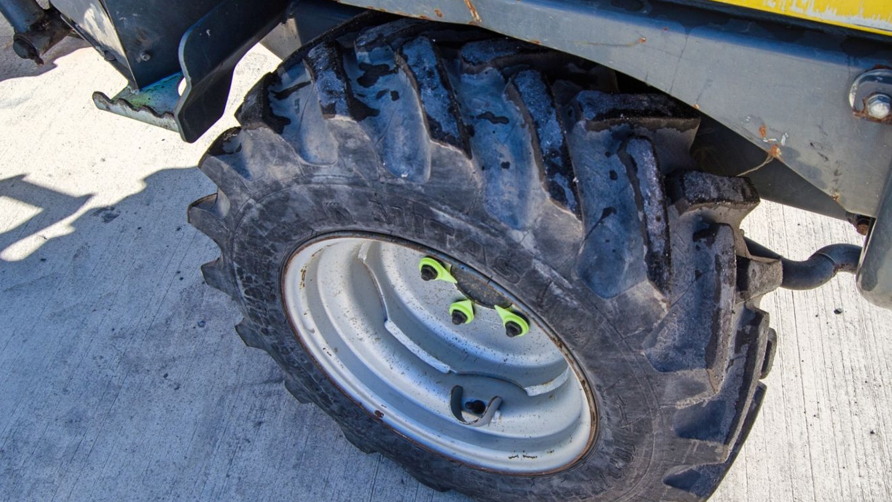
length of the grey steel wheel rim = 0.5 m
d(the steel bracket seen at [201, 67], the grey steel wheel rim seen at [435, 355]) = 0.5 m
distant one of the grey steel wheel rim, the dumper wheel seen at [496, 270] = the grey steel wheel rim
